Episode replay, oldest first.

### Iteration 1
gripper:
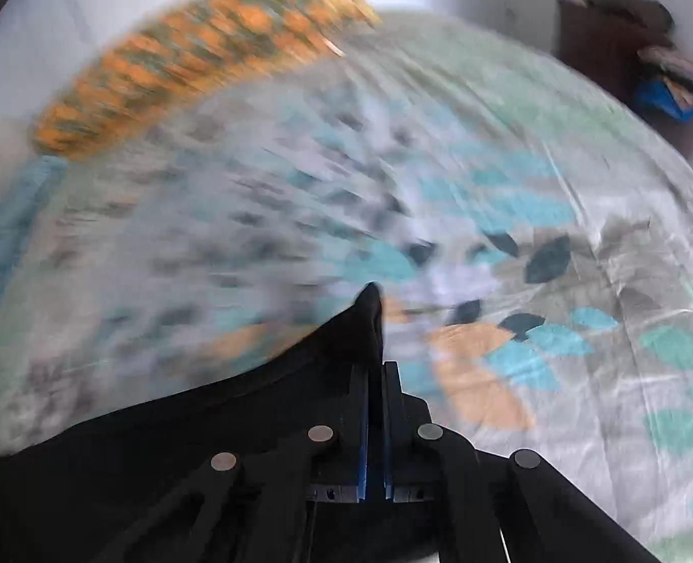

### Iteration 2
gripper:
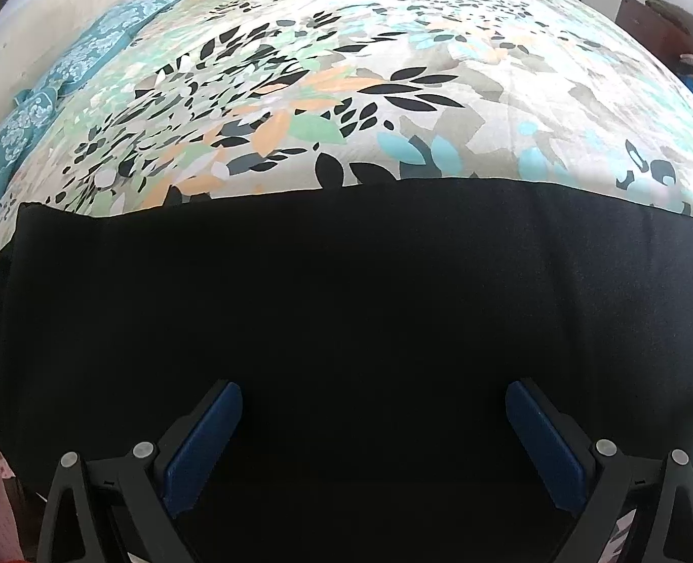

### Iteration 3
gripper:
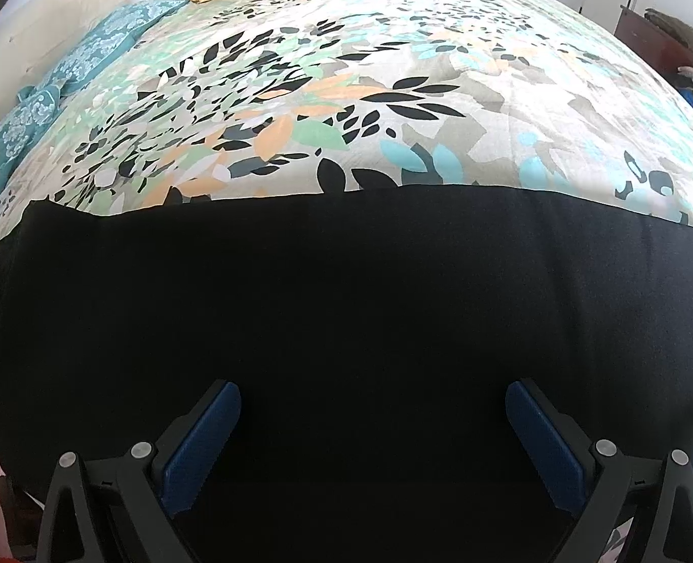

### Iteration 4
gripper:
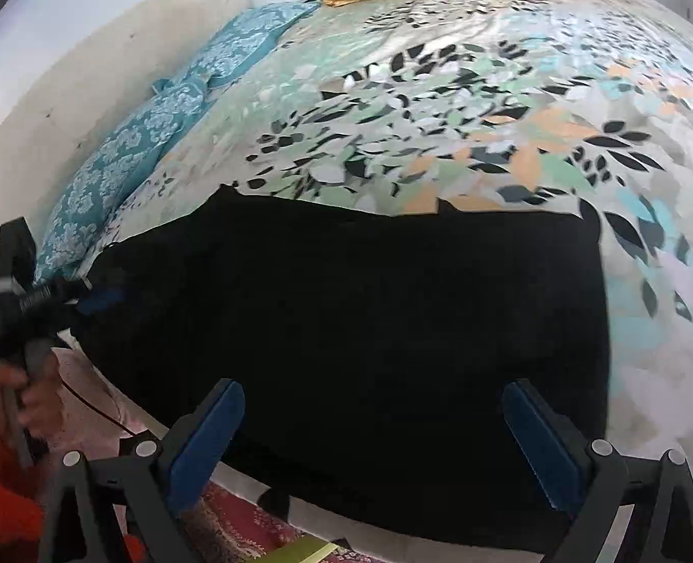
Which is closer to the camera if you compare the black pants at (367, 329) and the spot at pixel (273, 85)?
the black pants at (367, 329)
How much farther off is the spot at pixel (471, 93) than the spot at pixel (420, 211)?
6.6 cm
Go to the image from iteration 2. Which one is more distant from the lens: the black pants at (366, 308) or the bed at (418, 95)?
the bed
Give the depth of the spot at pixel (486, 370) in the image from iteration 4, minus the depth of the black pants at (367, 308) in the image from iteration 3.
2.6 cm
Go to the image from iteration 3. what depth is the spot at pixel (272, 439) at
10.3 cm
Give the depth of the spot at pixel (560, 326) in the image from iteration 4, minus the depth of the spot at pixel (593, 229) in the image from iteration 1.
-5.3 cm
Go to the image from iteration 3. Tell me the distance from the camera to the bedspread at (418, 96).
20.9 cm
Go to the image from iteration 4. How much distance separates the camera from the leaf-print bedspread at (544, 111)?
22.9 cm
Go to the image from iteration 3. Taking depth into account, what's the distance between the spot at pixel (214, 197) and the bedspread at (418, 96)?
16.8 cm
